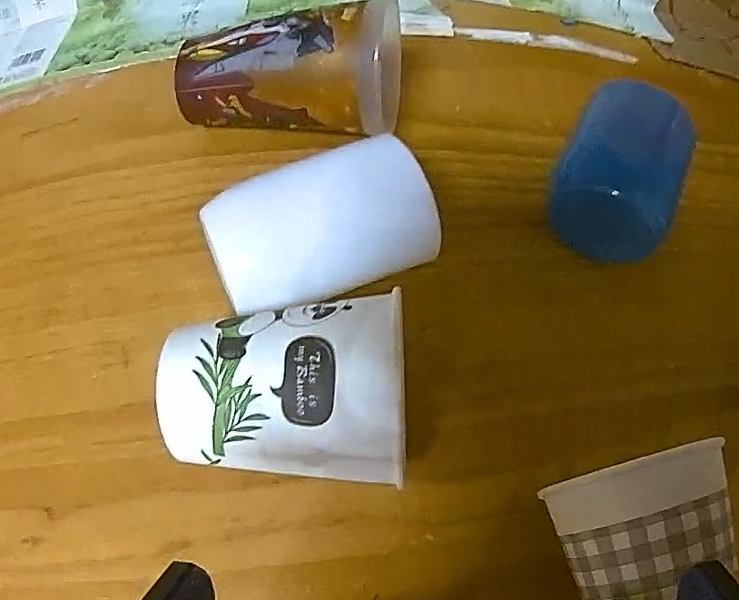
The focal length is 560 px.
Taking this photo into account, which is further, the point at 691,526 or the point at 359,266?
the point at 359,266

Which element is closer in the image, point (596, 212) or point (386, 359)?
point (386, 359)

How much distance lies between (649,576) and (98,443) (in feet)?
0.708

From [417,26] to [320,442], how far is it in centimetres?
32.0

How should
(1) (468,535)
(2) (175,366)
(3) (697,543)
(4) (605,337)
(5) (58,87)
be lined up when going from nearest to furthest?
(3) (697,543) < (2) (175,366) < (1) (468,535) < (4) (605,337) < (5) (58,87)

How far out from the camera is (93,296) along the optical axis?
0.817 feet

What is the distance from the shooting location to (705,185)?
0.319m

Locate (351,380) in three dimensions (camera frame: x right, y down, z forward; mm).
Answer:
(-5, 24, 166)

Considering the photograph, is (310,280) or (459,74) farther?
(459,74)

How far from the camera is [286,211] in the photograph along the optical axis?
0.213 metres

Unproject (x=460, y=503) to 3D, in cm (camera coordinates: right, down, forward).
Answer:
(3.6, 8.0, 20.9)

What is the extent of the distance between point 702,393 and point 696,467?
0.126m

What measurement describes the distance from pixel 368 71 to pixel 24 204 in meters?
0.205

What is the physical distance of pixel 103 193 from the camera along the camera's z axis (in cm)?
28.2

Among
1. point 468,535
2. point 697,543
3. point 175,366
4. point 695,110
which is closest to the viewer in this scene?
point 697,543

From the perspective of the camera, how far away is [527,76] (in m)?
0.353

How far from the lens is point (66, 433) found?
21.5 cm

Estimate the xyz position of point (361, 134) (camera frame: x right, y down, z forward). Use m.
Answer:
(-0.006, -0.086, 0.283)

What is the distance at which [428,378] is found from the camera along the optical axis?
236mm

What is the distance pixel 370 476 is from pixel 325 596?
58mm

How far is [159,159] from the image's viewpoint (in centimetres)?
29.4

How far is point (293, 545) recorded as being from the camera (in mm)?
198

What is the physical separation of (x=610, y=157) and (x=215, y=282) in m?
0.194
